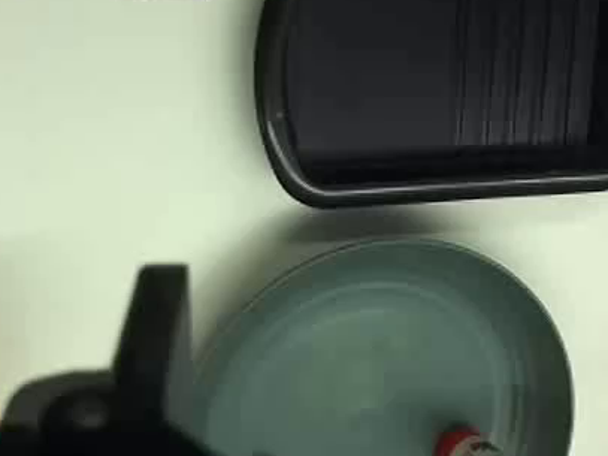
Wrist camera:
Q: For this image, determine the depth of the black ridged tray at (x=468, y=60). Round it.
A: 62 centimeters.
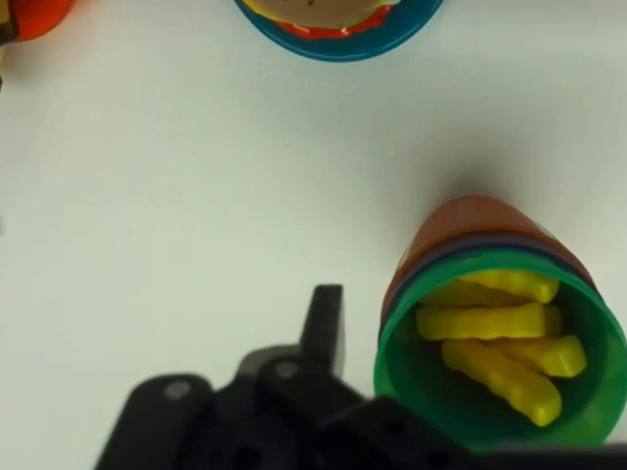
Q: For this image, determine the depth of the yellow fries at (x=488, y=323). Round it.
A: 22 centimeters.
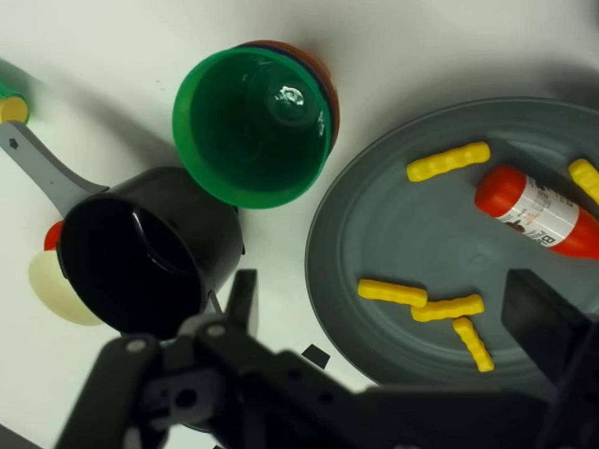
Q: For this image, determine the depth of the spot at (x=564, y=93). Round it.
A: 29 centimeters.
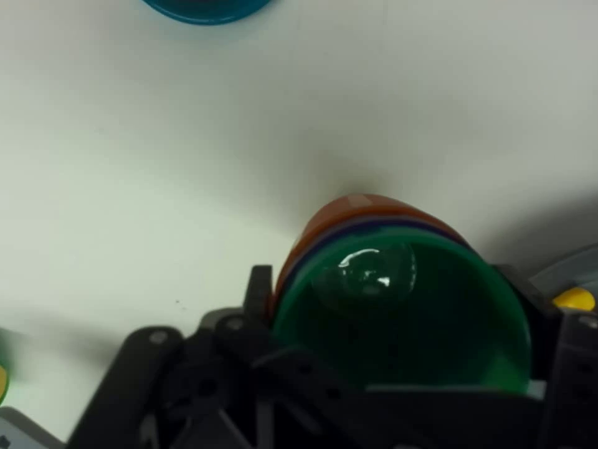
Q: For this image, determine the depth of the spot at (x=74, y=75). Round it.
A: 25 centimeters.
